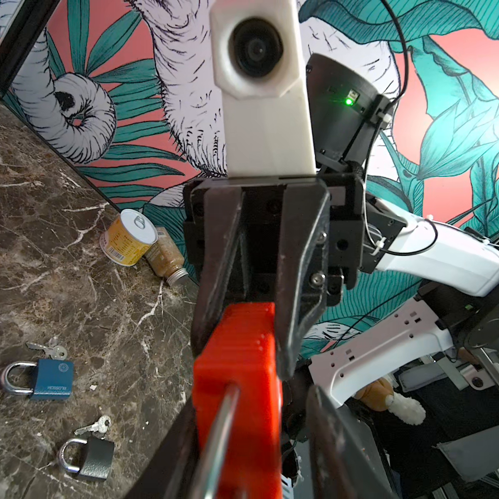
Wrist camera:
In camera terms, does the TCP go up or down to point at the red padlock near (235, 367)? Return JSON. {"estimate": "up"}
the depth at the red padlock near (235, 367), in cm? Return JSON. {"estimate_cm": 6.9}
